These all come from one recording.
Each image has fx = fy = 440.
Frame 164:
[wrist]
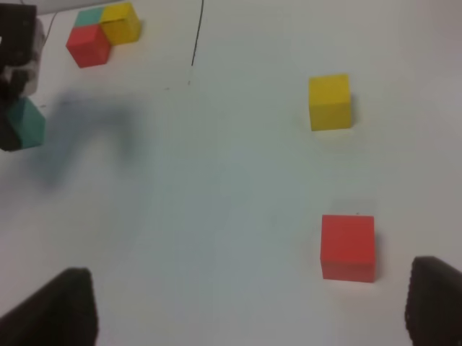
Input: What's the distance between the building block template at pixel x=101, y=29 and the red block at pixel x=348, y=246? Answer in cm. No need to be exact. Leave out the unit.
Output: 41
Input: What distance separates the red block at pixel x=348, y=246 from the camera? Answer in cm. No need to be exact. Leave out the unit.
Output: 31
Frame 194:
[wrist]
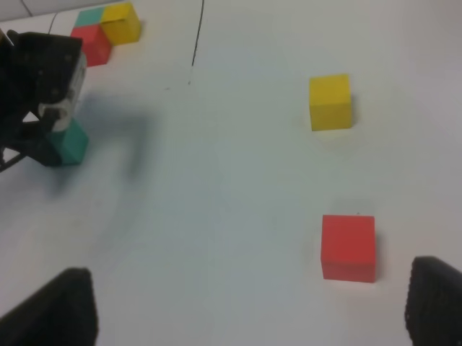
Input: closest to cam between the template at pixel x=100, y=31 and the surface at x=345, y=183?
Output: surface at x=345, y=183
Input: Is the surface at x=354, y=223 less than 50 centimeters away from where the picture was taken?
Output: yes
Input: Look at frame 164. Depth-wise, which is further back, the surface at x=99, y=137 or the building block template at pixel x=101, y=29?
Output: building block template at pixel x=101, y=29
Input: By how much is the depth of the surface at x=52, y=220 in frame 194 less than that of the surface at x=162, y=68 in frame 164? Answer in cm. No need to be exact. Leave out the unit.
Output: 11
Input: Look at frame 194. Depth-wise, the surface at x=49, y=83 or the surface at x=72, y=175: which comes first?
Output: surface at x=49, y=83
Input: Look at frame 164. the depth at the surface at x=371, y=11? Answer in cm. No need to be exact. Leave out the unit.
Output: 52
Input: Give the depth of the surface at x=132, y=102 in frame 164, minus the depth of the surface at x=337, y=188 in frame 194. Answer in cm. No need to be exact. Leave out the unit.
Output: 12
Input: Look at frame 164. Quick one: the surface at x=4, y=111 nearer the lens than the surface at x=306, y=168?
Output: yes
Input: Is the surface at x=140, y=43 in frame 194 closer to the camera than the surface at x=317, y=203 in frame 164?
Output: no
